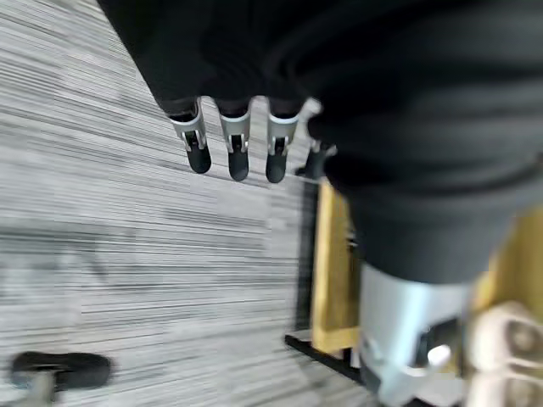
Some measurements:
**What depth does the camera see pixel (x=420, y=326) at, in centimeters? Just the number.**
7.2

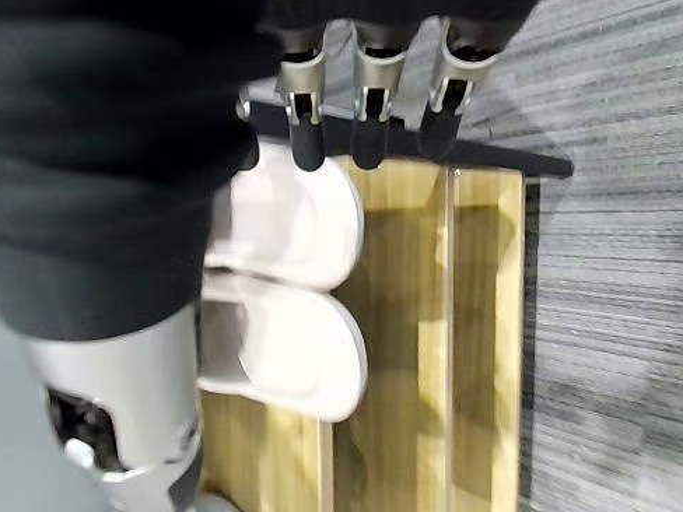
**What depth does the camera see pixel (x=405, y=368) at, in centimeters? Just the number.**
48.9

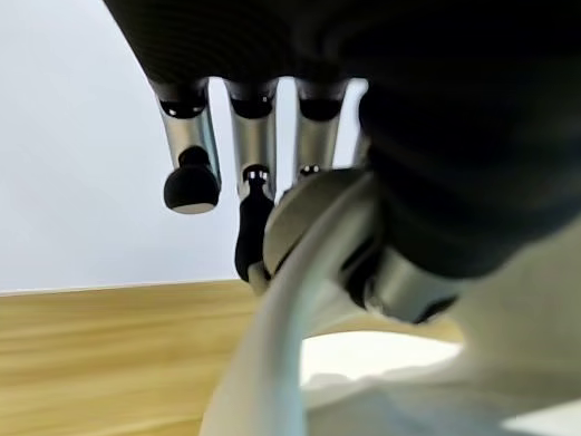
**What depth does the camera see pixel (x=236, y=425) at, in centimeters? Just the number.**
6.0

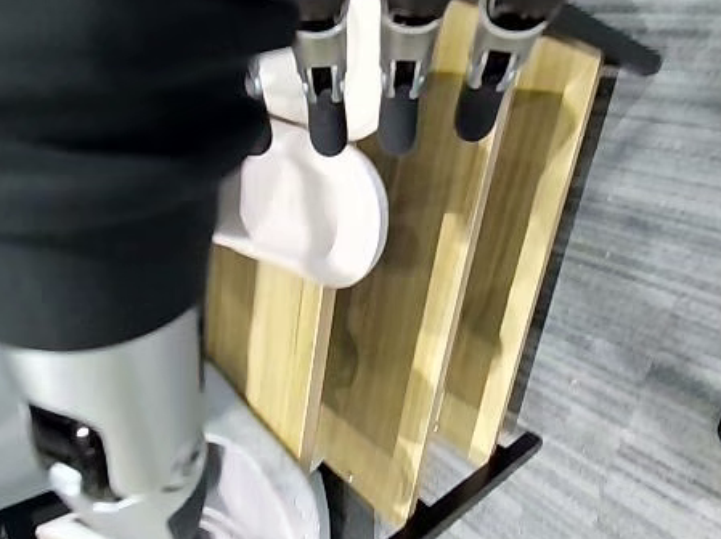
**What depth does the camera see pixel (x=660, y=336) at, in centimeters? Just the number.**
65.2

